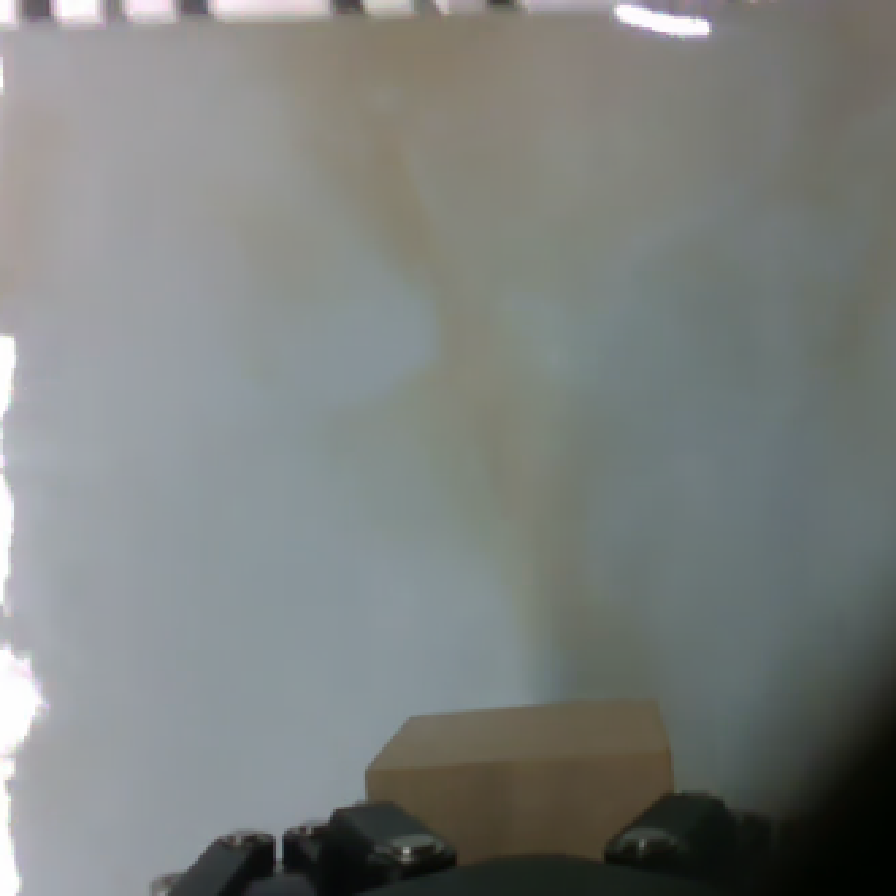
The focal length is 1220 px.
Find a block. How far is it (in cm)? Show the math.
Location: (523, 780)
Opposite edges: (369, 789), (672, 776)
Size in the image = √((672 − 369)² + (789 − 776)²) = 303 px
Real size ≈ 4.5 cm
Depth = focal length × real size ÷ size in the image = 1220 × 4.5 ÷ 303 = 18.1 cm
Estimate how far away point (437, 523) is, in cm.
33.1
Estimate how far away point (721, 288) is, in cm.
32.4
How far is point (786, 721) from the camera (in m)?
0.34
